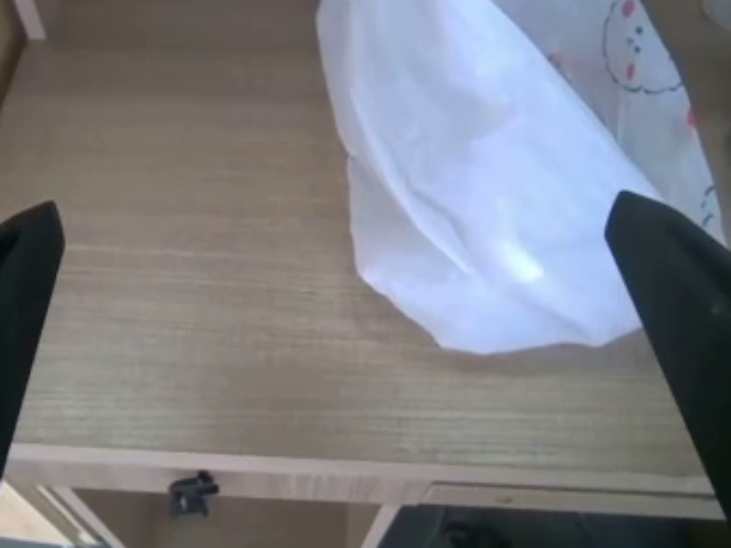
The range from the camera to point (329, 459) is 38.4 cm.
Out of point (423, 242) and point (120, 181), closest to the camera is point (423, 242).
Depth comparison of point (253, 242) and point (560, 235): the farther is point (253, 242).
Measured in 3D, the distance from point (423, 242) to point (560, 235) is 6.9 cm.
